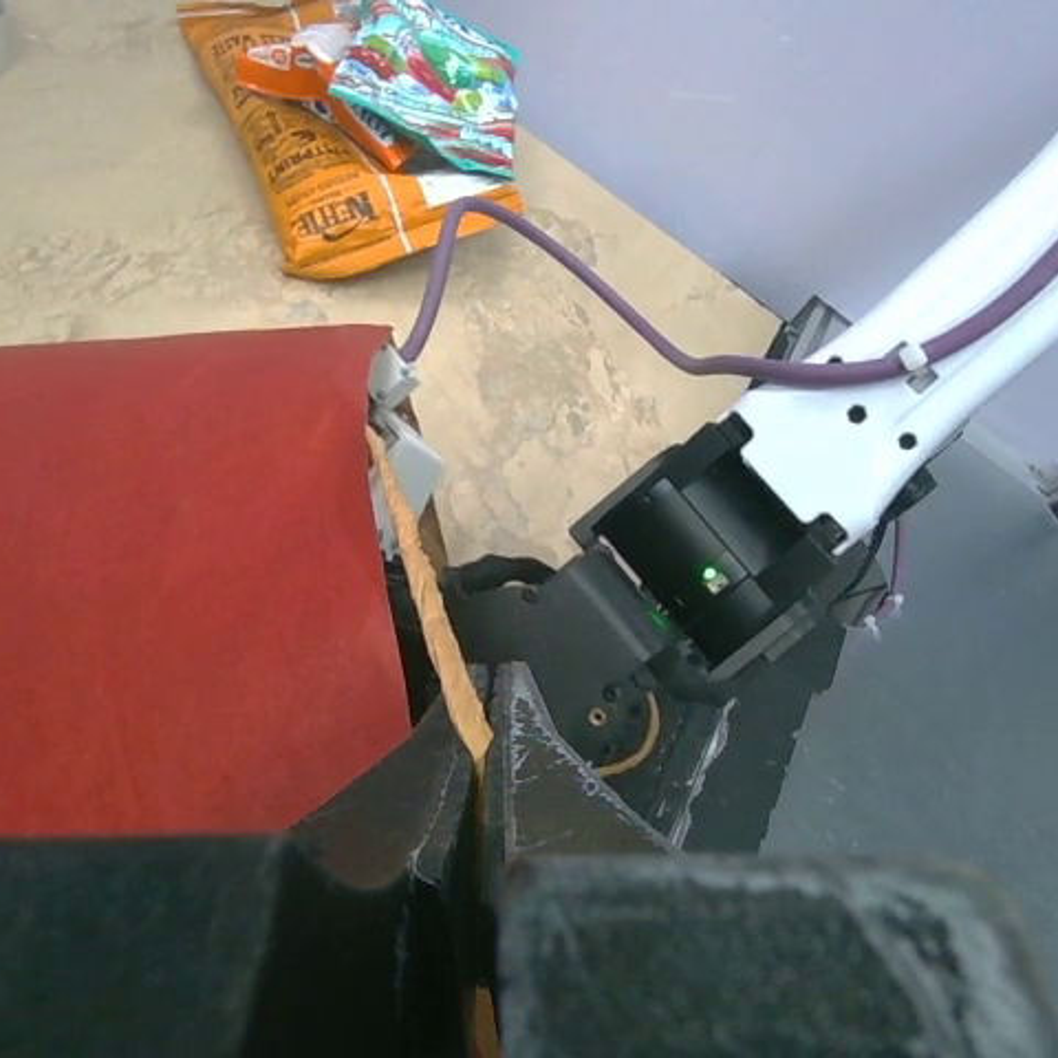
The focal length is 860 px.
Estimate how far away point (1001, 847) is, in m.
0.557
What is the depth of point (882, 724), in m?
0.571
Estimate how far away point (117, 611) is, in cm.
15.5
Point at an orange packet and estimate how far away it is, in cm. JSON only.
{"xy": [349, 219], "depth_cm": 55.7}
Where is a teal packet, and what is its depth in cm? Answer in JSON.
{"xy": [419, 67], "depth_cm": 57.7}
